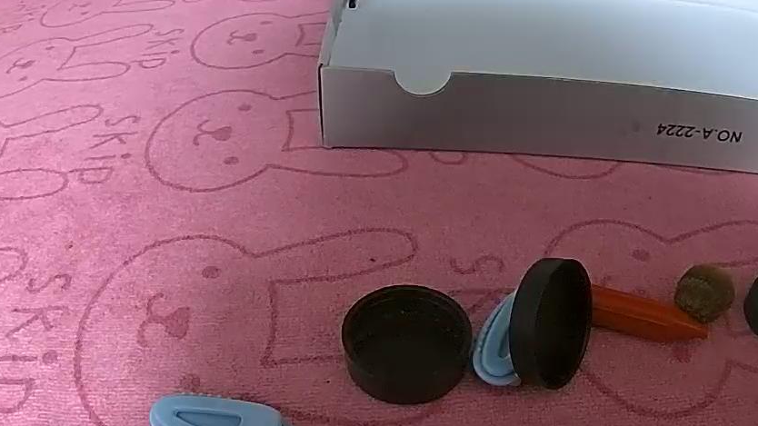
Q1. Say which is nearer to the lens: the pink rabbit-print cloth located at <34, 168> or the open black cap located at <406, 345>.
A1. The open black cap, by the look of it.

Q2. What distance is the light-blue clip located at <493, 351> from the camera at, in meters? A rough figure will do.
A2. The depth is 0.17 meters.

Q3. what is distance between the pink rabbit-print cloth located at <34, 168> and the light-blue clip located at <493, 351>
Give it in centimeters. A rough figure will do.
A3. About 21 centimeters apart.

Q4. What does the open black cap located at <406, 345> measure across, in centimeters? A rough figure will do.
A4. roughly 3 centimeters

